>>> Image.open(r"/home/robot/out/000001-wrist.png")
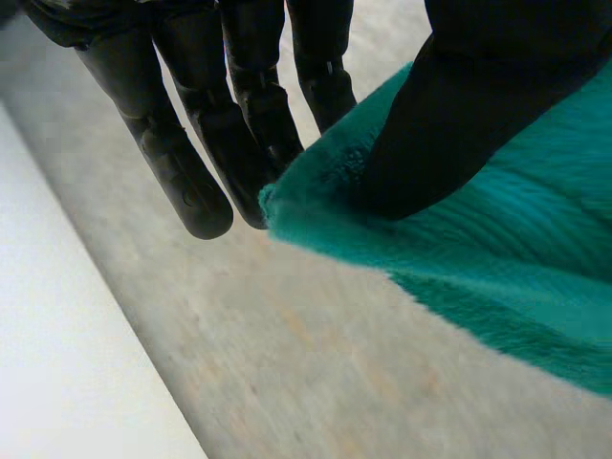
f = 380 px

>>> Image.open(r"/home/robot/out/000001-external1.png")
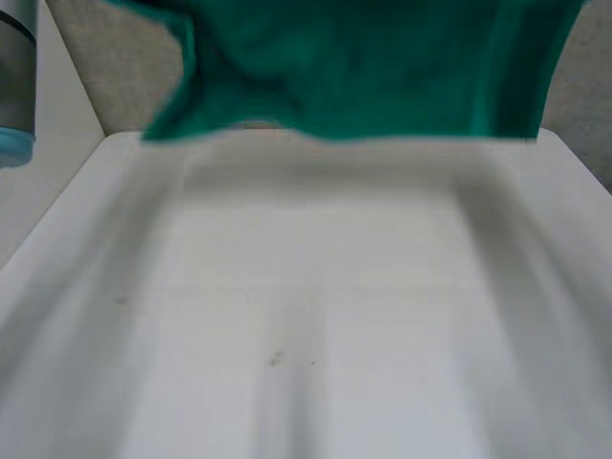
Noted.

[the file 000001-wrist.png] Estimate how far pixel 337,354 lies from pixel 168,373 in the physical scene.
26.6 cm

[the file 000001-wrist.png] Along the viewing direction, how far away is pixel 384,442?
50.1 cm

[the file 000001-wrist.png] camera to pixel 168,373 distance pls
58.4 cm

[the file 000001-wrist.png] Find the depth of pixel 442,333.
52.6 cm

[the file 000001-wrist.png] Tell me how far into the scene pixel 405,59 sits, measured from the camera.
68.6 cm

